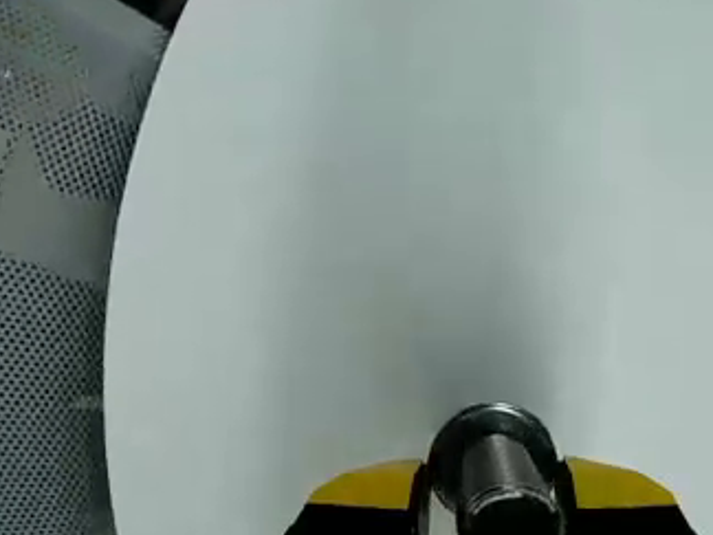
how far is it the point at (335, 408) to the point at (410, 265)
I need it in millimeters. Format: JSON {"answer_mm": 53}
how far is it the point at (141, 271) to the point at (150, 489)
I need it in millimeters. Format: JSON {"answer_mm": 87}
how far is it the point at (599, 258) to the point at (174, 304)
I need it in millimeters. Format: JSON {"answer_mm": 153}
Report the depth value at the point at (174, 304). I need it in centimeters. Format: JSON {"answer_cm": 17.0}
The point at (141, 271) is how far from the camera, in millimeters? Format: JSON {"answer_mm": 176}
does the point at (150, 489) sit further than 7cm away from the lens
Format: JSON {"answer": true}
